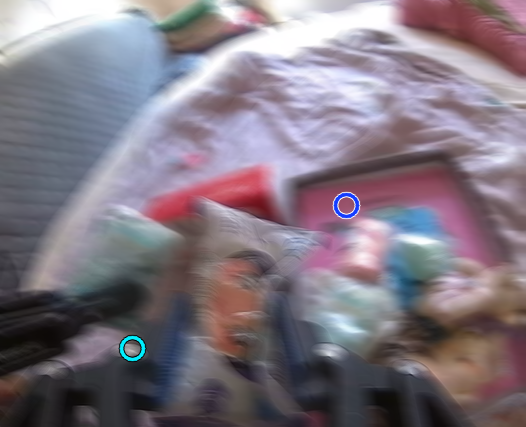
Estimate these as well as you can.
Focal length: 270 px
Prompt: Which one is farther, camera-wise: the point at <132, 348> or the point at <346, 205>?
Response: point at <346, 205>

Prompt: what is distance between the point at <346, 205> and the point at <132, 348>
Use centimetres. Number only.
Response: 29.6

